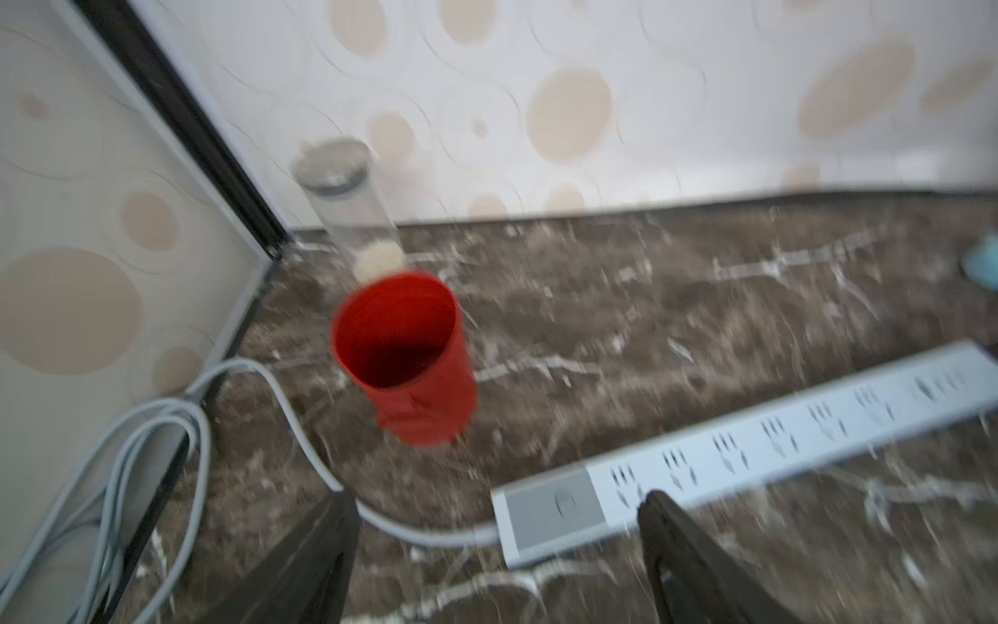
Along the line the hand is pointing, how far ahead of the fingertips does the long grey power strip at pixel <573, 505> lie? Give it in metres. 0.103
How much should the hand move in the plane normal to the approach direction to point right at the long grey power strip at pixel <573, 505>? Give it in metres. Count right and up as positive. +0.057, -0.143
